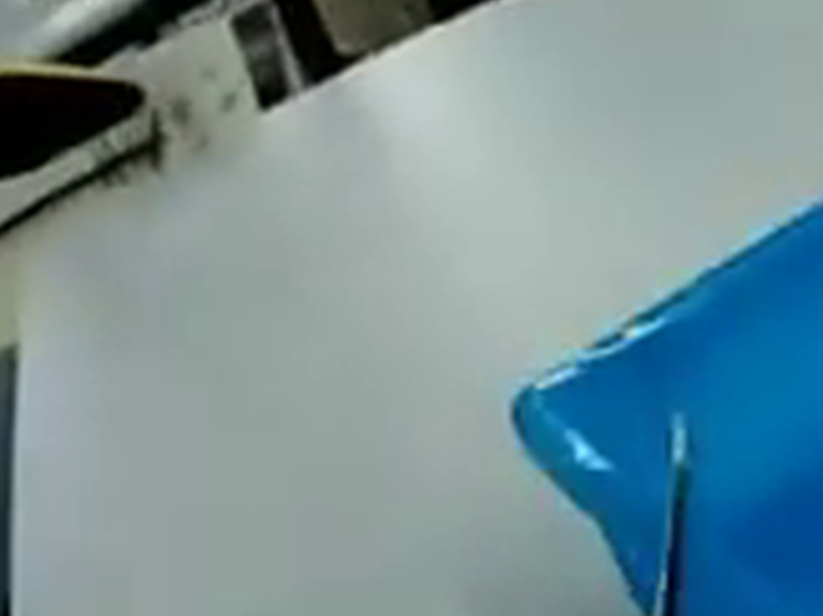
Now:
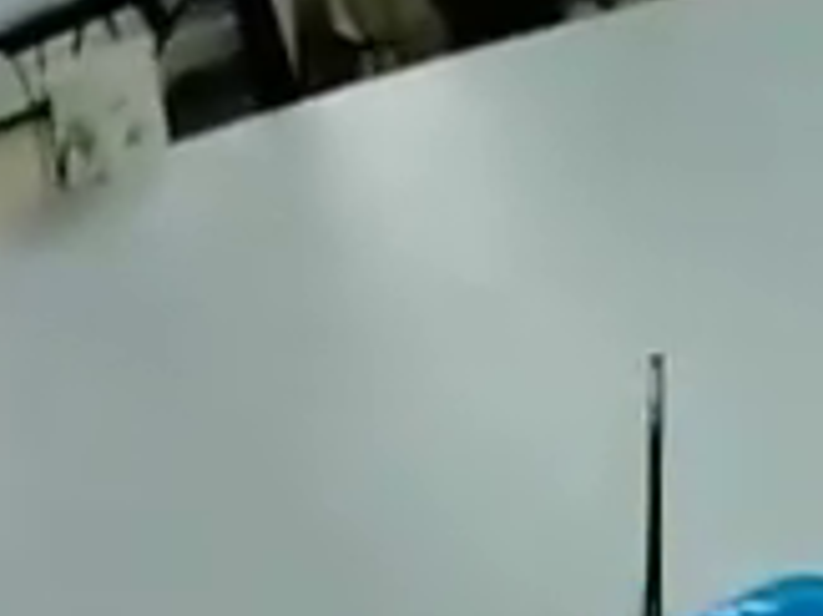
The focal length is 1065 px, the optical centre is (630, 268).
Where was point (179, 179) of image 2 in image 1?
[272, 137]
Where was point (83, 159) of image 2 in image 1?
[181, 129]
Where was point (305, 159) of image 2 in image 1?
[386, 99]
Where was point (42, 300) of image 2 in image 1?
[174, 252]
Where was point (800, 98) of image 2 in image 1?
out of view
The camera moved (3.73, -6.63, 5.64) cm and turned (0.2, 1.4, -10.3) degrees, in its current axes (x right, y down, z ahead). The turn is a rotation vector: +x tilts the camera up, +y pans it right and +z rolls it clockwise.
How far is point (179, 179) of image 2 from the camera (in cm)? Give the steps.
Match in image 1: (272, 137)
Lens distortion: too large to triangulate
Estimated depth ≈ 57.9 cm
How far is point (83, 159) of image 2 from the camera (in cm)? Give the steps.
Match in image 1: (181, 129)
Lens distortion: too large to triangulate
Estimated depth ≈ 54.3 cm
